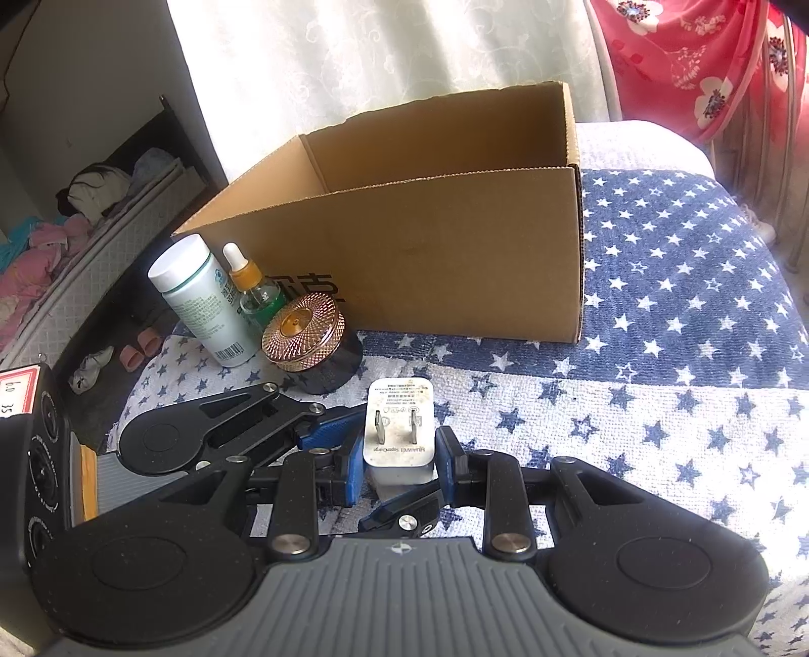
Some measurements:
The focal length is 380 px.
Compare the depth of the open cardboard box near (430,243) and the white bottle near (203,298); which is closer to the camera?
It looks like the open cardboard box is nearer.
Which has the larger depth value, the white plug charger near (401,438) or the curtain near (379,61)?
Probably the curtain.
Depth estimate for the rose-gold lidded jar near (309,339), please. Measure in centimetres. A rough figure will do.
22 centimetres from the camera.
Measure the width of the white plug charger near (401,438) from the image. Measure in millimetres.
Around 23 millimetres across.
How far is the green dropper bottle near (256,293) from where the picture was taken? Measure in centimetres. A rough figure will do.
That's 25 centimetres.
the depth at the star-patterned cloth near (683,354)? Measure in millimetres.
I'd say 176 millimetres.
